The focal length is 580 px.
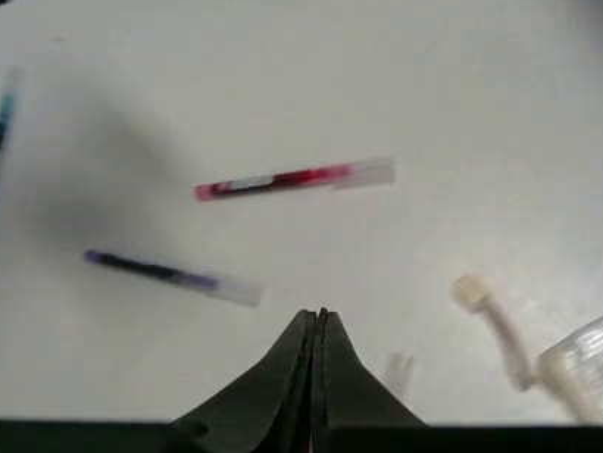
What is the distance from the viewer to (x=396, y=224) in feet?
1.179

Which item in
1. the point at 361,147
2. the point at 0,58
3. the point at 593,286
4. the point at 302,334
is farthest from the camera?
the point at 0,58

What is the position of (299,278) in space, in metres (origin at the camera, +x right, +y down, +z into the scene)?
(-0.001, 0.034, 0.369)

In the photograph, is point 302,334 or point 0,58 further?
point 0,58

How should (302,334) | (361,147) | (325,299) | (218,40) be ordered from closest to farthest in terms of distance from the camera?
(302,334)
(325,299)
(361,147)
(218,40)

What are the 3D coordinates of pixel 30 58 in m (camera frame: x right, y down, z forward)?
(-0.240, -0.149, 0.537)

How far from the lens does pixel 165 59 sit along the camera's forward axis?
0.480m

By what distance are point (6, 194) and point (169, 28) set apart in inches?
7.48

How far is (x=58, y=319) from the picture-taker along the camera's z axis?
42.2 cm

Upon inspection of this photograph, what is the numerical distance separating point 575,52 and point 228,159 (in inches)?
9.57

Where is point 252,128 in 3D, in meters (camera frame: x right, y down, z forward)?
(-0.035, -0.070, 0.425)

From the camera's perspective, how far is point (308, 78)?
0.424 m

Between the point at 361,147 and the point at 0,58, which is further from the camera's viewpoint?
the point at 0,58

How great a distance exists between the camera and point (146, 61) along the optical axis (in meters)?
0.487

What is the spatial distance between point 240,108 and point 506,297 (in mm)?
236

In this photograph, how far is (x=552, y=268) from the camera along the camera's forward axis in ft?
1.040

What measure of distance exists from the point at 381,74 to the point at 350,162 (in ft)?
0.229

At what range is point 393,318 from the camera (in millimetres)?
338

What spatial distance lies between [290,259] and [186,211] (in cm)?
9.2

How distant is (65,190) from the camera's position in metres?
0.466

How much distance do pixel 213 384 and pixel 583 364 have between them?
0.218m

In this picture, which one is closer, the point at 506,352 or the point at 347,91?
the point at 506,352

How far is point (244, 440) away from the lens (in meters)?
0.069
